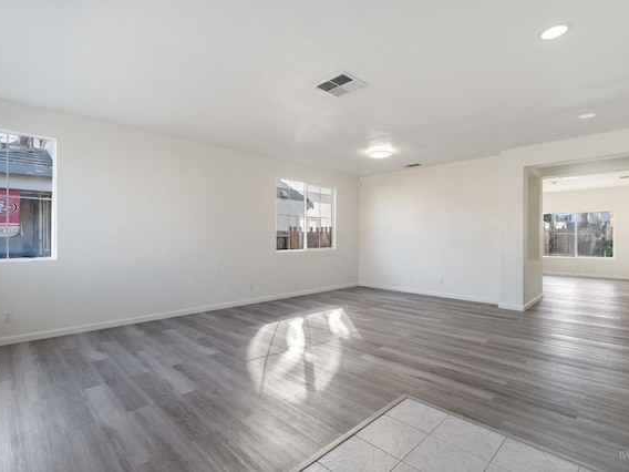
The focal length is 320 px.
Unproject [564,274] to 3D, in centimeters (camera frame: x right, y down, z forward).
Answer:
(803, 123, 1062)

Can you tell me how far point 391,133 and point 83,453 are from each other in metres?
4.70

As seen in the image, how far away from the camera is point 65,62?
2.74m

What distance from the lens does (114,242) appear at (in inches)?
168

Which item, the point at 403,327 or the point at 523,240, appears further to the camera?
the point at 523,240

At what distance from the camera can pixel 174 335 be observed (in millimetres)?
4008

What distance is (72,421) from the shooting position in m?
2.12

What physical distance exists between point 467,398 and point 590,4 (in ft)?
9.33

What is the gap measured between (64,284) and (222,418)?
306 cm

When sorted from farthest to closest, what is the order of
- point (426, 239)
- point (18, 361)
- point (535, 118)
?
point (426, 239)
point (535, 118)
point (18, 361)

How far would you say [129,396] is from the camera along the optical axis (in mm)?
2491

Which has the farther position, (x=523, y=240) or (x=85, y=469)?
(x=523, y=240)

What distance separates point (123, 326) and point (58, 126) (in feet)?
8.80

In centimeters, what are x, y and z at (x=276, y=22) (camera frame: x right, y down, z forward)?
(-27, -150, 225)

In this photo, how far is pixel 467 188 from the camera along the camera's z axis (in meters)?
6.46

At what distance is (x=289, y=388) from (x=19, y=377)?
7.95 feet

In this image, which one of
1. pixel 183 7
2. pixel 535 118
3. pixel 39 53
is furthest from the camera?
pixel 535 118

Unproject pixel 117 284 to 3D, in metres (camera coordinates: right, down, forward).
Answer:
(-2.72, 0.66, 4.32)

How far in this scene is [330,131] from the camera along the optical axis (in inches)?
181

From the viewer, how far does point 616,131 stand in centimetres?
469

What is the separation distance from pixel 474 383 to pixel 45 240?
497cm

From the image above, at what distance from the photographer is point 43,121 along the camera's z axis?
3.73m

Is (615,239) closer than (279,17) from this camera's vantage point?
No
